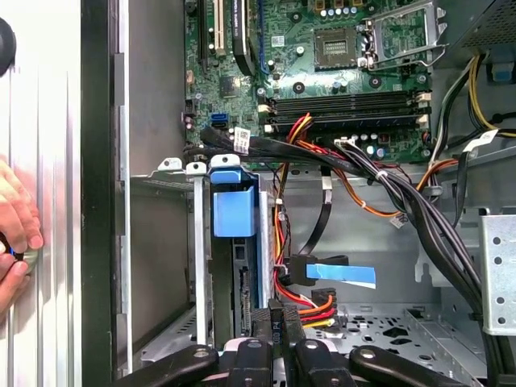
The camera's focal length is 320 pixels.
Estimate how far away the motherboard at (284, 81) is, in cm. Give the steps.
Actual size ≈ 24.3 cm
Endpoints: (186, 81), (430, 81)
Size in the image = 430 - 186 = 244 px
Depth = focal length × actual size / size in the image = 320 × 24.3 / 244 = 31.9 cm
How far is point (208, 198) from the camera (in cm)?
19.5
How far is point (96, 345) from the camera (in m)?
0.18
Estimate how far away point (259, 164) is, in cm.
29.5
